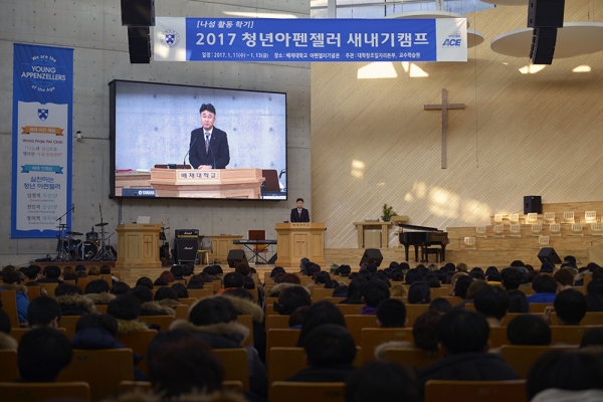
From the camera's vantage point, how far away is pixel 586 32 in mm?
15164

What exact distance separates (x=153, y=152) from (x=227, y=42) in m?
3.70

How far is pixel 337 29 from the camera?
13133mm

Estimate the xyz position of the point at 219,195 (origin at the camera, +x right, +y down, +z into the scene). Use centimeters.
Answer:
(-193, -13, 1603)

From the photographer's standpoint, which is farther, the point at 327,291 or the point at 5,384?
the point at 327,291

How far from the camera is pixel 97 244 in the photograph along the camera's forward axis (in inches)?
568

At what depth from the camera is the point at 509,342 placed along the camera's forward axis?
3.36 metres

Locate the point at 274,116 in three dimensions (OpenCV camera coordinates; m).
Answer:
(-0.65, -2.06, 16.53)

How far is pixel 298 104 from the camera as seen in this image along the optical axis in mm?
17297

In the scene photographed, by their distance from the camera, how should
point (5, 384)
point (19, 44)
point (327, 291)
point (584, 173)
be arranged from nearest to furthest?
1. point (5, 384)
2. point (327, 291)
3. point (19, 44)
4. point (584, 173)

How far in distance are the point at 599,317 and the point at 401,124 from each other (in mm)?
14890

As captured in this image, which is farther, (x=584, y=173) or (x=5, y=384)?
(x=584, y=173)

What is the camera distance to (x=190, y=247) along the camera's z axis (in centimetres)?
1498

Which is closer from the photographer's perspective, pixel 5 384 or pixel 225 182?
pixel 5 384

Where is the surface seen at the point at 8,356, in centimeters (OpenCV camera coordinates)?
(-121, 64, 281)

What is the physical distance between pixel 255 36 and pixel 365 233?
6.80 metres

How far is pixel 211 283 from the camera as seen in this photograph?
7113mm

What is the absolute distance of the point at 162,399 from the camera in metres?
1.60

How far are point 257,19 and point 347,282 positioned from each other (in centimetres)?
700

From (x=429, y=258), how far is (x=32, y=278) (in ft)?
33.6

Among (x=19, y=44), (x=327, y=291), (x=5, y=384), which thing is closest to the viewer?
(x=5, y=384)

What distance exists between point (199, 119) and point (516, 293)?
40.1 ft

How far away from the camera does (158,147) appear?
15.5m
